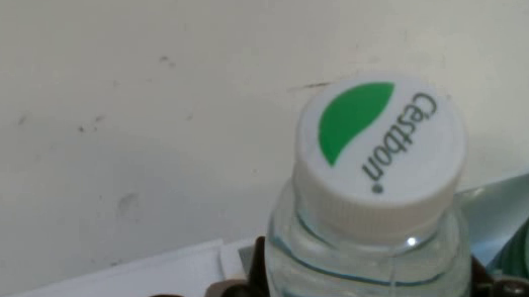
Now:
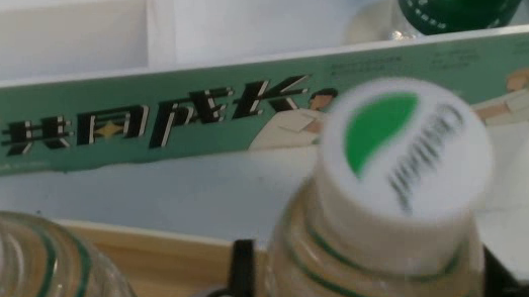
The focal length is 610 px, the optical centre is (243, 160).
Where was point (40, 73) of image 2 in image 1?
out of view
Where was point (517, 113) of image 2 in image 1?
out of view
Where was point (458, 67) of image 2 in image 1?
out of view
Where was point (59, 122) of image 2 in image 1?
out of view
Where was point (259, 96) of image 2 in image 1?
out of view
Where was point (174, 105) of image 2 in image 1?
out of view
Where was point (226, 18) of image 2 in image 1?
out of view
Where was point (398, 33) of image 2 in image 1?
out of view
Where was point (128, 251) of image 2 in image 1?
out of view
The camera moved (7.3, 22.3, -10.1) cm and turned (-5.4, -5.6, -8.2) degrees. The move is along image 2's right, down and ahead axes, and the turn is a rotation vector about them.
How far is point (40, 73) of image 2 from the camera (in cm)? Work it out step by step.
Match in image 1: out of view, so can't triangulate
Estimated depth: about 30.7 cm
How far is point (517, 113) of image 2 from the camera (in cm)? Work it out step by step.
Match in image 1: out of view, so can't triangulate
Estimated depth: about 32.5 cm
